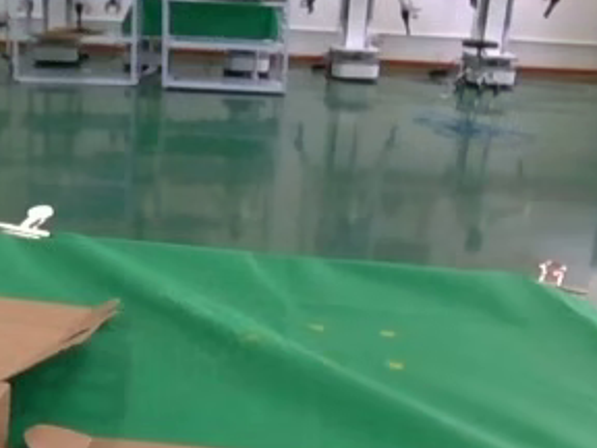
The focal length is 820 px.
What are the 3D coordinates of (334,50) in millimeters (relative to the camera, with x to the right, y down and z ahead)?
(227, -1148, 5526)

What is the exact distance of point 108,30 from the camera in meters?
5.346

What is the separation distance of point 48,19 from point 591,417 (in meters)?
5.339

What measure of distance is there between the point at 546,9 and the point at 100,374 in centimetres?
581.9

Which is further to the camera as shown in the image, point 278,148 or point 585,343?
point 278,148

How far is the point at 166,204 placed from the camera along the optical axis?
10.747 ft

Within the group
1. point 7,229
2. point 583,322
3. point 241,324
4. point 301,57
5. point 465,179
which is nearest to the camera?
point 241,324

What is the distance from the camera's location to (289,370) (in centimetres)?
62.0

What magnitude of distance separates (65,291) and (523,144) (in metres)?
4.144

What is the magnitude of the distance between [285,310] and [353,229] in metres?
2.485

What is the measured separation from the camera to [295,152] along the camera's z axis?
13.541 feet

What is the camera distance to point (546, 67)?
6.132m

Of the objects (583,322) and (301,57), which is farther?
(301,57)

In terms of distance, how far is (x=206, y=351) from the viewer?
0.637 meters

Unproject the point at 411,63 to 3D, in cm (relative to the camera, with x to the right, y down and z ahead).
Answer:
(79.3, -115.0, 603.1)

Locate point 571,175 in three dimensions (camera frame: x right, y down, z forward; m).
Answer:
(1.320, -0.234, 4.181)

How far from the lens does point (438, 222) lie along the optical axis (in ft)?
10.978

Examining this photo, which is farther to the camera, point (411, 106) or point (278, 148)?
point (411, 106)

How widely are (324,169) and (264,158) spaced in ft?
0.994

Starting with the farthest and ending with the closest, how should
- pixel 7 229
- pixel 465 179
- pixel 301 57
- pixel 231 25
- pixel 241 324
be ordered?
pixel 301 57
pixel 231 25
pixel 465 179
pixel 7 229
pixel 241 324

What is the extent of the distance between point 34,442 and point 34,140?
148.54 inches

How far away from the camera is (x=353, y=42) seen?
17.944ft

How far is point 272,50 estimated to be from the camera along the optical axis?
5.151 m
